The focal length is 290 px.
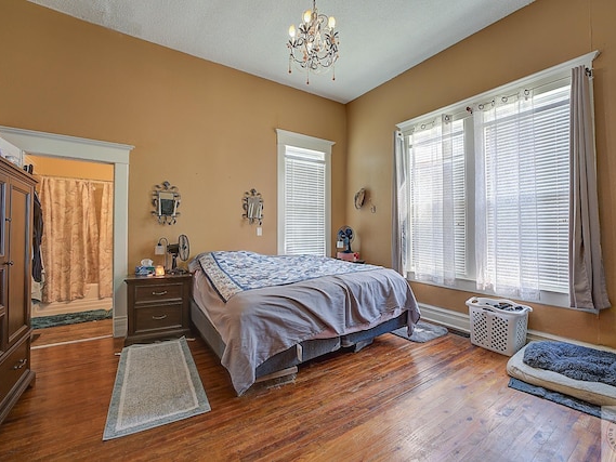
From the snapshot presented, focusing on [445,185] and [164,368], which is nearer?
[164,368]

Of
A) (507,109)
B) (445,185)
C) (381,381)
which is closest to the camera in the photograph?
(381,381)

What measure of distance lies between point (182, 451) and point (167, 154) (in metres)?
3.24

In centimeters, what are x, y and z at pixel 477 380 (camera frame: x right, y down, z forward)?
(139, 122, 235)

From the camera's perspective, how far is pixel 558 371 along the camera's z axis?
2.19 meters

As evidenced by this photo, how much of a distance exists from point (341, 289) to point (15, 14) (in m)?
4.23

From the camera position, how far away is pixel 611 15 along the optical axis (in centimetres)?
246

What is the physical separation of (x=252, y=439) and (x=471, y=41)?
14.8 ft

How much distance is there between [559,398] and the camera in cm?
203

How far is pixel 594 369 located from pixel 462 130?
105 inches

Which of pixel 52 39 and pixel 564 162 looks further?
pixel 52 39

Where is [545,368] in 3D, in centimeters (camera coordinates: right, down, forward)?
(188, 109, 226)

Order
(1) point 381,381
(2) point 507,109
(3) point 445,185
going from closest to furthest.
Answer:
(1) point 381,381, (2) point 507,109, (3) point 445,185

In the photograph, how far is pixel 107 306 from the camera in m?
4.57

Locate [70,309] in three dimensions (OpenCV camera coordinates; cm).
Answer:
(-340, 114, 434)

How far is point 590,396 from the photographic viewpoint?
6.40 ft

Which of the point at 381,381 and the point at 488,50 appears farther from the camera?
the point at 488,50

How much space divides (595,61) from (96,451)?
4.70m

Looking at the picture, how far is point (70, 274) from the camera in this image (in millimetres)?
4392

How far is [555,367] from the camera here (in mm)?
2220

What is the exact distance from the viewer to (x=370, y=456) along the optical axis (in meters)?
1.59

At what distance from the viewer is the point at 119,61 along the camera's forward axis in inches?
138

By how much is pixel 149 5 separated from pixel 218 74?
111 cm
